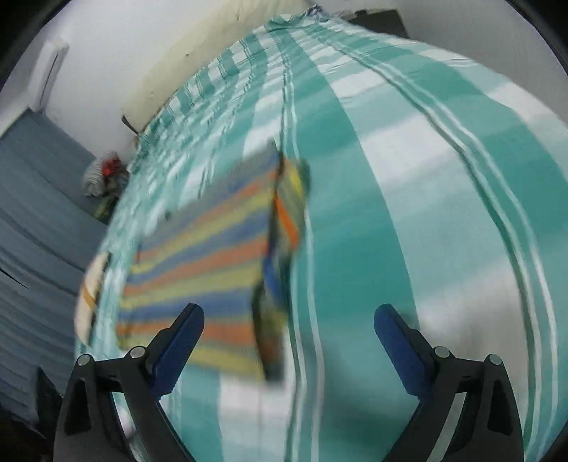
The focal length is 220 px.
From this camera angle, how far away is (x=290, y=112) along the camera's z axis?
12.06 inches

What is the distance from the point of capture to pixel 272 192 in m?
0.222

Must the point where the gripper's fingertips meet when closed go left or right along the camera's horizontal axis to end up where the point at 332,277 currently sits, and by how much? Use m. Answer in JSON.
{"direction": "right", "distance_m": 0.032}

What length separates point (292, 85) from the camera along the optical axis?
37.9 cm

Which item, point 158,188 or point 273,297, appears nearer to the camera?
point 273,297

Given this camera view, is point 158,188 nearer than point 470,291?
No

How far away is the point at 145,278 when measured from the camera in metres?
0.343

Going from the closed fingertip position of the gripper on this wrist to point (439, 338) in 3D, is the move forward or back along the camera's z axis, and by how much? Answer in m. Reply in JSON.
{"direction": "back", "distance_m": 0.033}

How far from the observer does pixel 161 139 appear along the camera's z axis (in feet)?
3.652

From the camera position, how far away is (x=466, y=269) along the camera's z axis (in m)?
0.099

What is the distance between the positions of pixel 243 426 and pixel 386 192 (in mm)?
225

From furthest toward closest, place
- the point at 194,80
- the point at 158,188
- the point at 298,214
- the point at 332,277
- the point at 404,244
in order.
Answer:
the point at 194,80, the point at 158,188, the point at 298,214, the point at 332,277, the point at 404,244

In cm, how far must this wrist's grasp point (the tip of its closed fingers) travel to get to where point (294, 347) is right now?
4.6

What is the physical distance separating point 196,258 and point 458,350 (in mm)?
277

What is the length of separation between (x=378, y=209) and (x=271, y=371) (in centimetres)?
15.0

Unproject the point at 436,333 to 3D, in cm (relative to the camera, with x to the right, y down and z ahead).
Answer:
(8.7, 5.3, 9.9)

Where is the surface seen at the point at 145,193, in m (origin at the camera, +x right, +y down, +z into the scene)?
(-0.540, -0.188, 0.683)

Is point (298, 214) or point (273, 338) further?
point (298, 214)

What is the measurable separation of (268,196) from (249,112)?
336 mm

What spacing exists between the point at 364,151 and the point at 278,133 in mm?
157

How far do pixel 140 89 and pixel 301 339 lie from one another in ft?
6.188

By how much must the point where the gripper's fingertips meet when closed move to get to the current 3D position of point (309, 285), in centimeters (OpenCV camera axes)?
(1.6, -0.4, 3.7)

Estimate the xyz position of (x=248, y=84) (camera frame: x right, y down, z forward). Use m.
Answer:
(-0.150, -0.600, 0.652)

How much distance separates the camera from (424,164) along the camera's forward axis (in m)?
0.140

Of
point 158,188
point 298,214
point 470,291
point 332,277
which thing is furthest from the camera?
point 158,188

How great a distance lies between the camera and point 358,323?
132 millimetres

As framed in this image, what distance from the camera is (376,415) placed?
9.6cm
